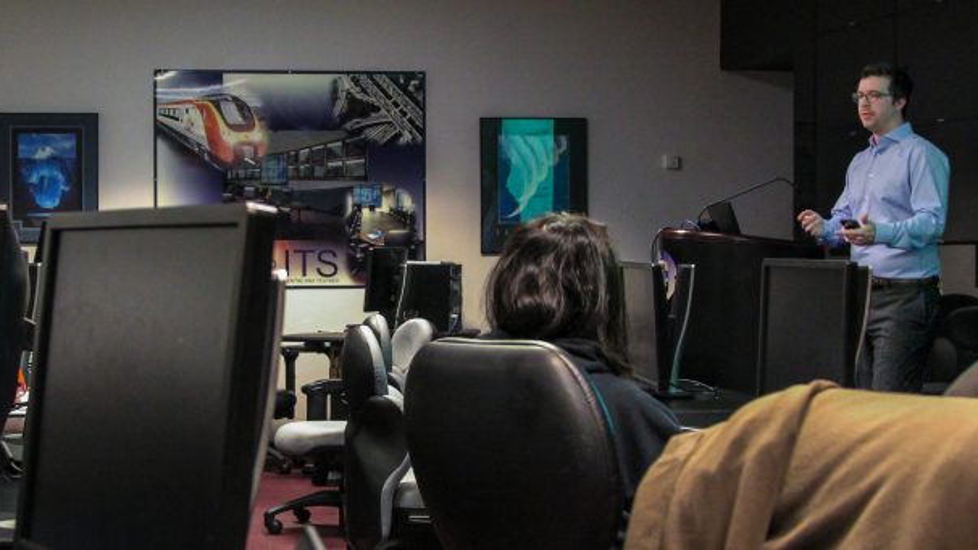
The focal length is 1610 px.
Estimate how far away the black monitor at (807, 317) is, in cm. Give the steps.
Opposite edges: (805, 257), (805, 383)
Actual size ≈ 27.0 cm
Apparent size = 383 - 257 = 126 px
Depth = focal length × actual size / apparent size = 1610 × 27.0 / 126 = 345.0 cm
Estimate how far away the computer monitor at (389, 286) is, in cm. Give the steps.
Opposite edges: (399, 246), (385, 317)
Actual size ≈ 32.9 cm
Apparent size = √((399 - 385)² + (317 - 246)²) = 72 px
Depth = focal length × actual size / apparent size = 1610 × 32.9 / 72 = 735.7 cm
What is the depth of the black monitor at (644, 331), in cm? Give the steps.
Opposite edges: (635, 261), (649, 384)
Actual size ≈ 32.7 cm
Apparent size = √((649 - 635)² + (384 - 261)²) = 124 px
Depth = focal length × actual size / apparent size = 1610 × 32.7 / 124 = 424.6 cm
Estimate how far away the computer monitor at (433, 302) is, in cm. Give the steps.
Opposite edges: (437, 261), (437, 334)
Actual size ≈ 30.5 cm
Apparent size = 334 - 261 = 73 px
Depth = focal length × actual size / apparent size = 1610 × 30.5 / 73 = 672.7 cm
